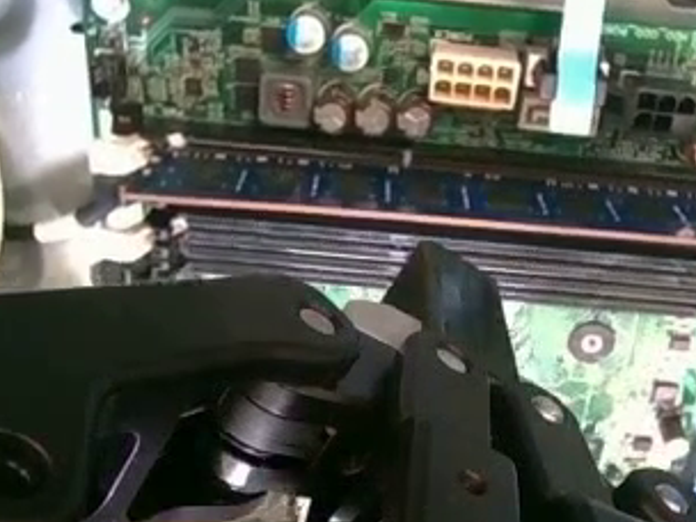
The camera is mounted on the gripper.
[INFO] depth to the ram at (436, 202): 0.183 m
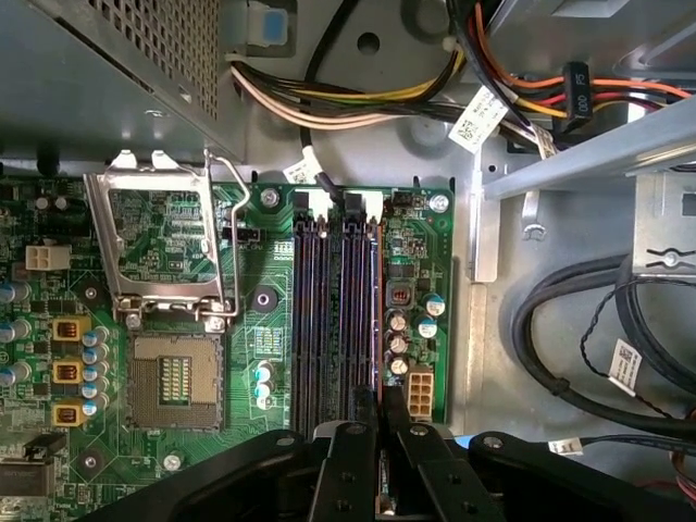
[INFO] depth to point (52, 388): 0.185 m
